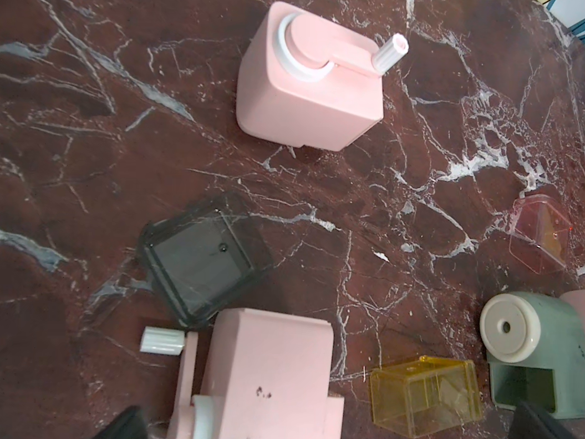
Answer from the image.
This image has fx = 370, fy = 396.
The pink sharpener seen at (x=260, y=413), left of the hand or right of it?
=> Left.
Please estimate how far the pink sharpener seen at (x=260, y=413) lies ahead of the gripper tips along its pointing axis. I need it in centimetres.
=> 4.6 centimetres.
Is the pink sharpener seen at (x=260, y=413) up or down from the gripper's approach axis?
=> Down.
